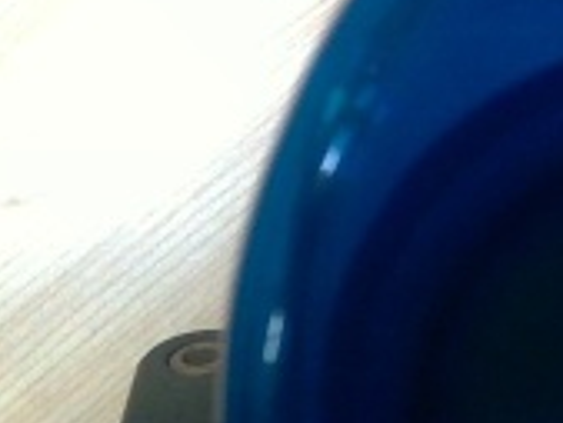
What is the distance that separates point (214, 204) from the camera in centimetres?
19.8

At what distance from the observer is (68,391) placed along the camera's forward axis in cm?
20.5

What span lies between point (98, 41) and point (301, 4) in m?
0.055

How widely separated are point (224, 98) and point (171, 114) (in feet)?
0.049

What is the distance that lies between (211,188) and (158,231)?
1.8 centimetres

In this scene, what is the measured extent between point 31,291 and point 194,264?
4.4cm

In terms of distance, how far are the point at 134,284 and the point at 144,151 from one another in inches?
1.39

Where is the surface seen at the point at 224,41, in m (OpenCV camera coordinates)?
(-0.014, -0.045, 0.198)

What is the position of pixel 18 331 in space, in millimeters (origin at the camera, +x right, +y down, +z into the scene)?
(-68, 32, 208)

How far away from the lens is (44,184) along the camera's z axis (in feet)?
0.682

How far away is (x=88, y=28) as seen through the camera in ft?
0.677

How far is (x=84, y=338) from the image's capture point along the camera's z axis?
20.4cm

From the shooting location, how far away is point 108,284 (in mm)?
203

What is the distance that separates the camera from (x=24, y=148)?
209 mm

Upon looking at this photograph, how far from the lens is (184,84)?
200 mm

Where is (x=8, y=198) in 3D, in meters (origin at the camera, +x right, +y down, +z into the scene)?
(-0.071, -0.004, 0.210)

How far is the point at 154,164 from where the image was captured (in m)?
0.201
